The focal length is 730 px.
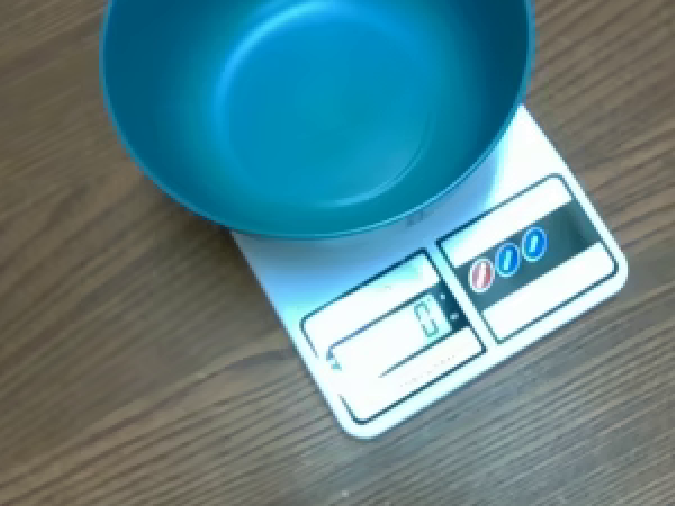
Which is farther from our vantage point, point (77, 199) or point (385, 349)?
point (77, 199)

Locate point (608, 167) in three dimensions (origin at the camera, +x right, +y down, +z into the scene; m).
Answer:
(0.136, -0.043, 0.364)

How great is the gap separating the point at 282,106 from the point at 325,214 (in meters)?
0.06

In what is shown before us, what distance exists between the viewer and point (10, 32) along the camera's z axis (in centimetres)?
42.6

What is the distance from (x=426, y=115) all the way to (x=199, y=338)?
5.99 inches

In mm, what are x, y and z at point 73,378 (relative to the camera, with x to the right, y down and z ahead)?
(-129, 62, 359)

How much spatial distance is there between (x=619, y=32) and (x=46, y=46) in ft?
1.03

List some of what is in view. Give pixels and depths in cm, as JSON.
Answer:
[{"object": "empty bowl", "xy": [313, 59], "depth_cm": 35.3}, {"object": "scale", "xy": [471, 297], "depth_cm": 33.3}]

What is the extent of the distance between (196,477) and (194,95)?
0.579ft

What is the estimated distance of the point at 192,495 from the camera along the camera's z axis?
336mm

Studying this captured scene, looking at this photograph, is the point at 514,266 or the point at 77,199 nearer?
the point at 514,266

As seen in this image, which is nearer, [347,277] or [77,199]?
[347,277]

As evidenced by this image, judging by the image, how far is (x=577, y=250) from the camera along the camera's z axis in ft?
1.10

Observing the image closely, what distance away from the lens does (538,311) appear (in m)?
0.33

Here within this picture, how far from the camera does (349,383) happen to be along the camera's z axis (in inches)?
12.91

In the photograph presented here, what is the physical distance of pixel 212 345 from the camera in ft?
1.17

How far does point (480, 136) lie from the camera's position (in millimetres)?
306

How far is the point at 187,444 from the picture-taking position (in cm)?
34.4
